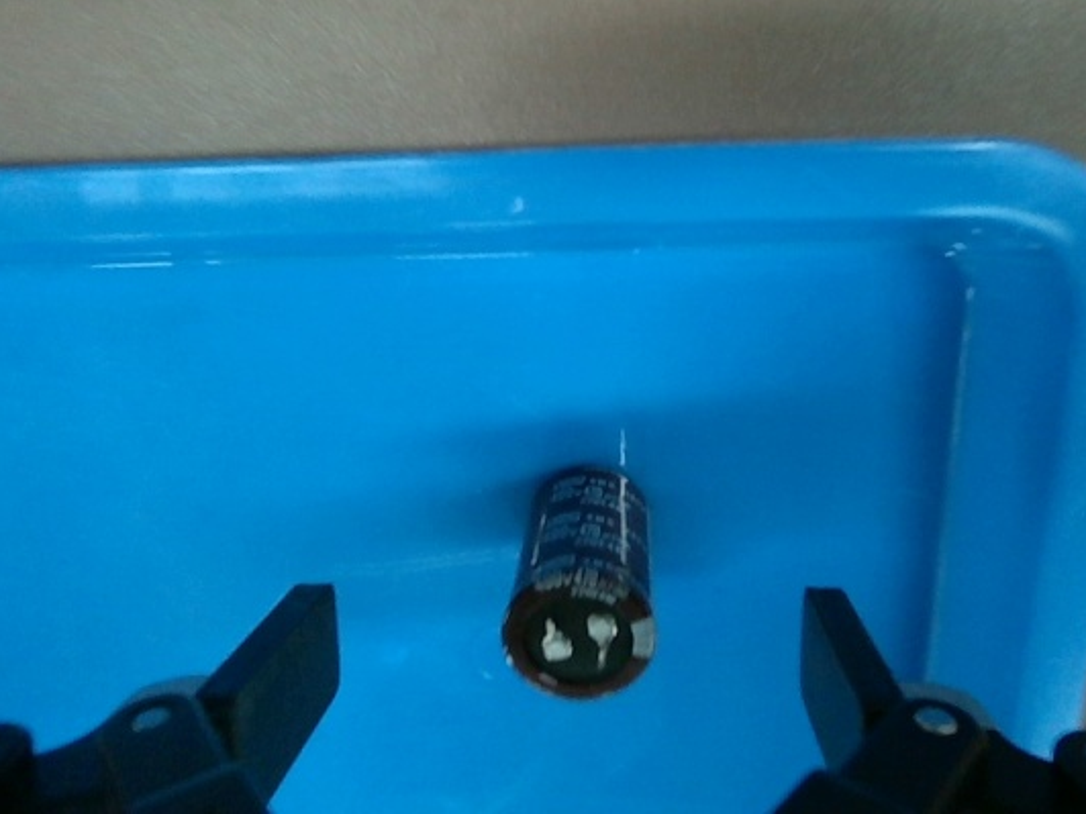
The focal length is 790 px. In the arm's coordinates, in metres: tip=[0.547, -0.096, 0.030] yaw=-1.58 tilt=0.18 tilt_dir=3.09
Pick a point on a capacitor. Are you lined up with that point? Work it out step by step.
Capacitor: at (584, 553)
Going straight down, the gripper lands at: (569, 632)
Offset right in the image ≈ 0.004 m
Offset up in the image ≈ 0.019 m
Image right, in the arm's axes = (cos(yaw), sin(yaw)) = (cos(-1.58), sin(-1.58)) = (-0.009, -1.000)
Image up, in the arm's axes = (-sin(yaw), cos(yaw)) = (1.000, -0.009)
Move = offset right × image right + offset up × image up = 0.004 × (-0.009, -1.000) + 0.019 × (1.000, -0.009) = (0.019, -0.004) m
Goal = tip + move = (0.547, -0.096) + (0.019, -0.004) = (0.566, -0.100) m
Length of the move = √(0.019² + (-0.004)²) = 0.019 m
Lined up (within 0.02 m)? 0.019 < 0.02, so yes
